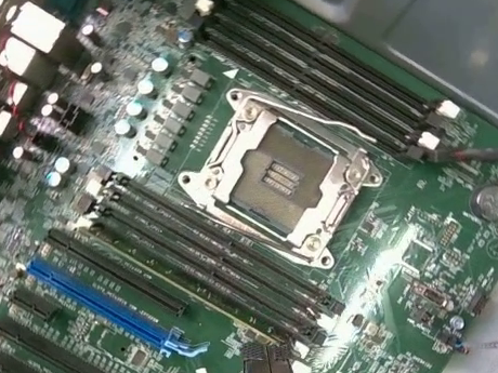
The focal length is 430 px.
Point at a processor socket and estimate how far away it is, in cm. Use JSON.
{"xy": [280, 180], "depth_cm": 24.9}
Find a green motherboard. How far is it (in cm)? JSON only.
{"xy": [420, 262], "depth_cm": 25.4}
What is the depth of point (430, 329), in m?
0.255
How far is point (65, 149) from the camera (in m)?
0.250
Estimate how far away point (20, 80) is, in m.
0.232
